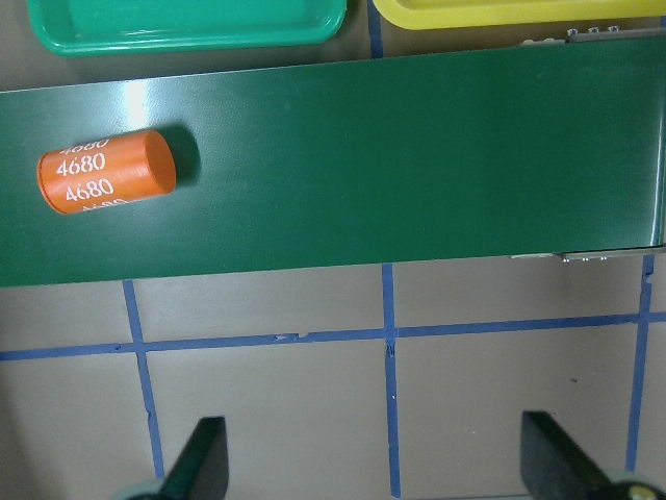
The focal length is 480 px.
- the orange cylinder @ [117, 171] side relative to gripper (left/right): Left
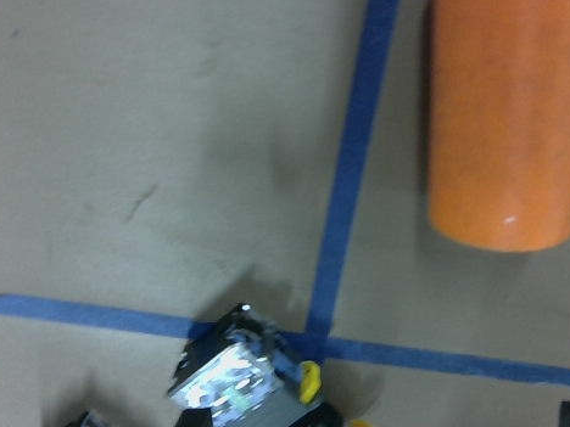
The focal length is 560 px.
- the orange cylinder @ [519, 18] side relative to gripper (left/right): Right
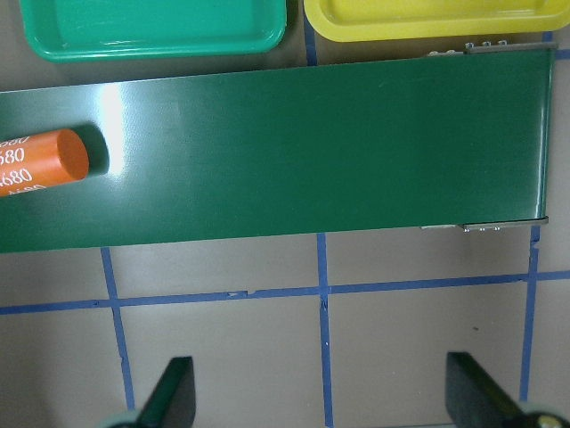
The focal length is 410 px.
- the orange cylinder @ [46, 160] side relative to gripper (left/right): Left
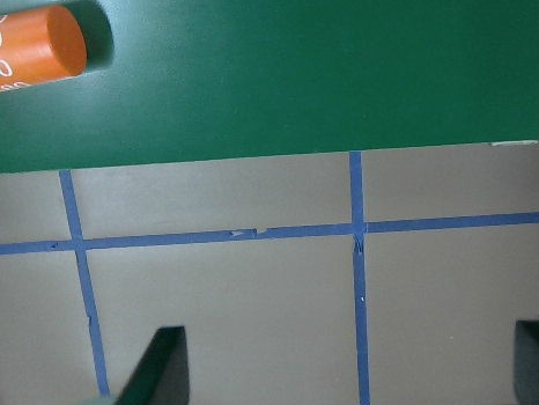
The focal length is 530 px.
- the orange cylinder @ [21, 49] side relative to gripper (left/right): Left
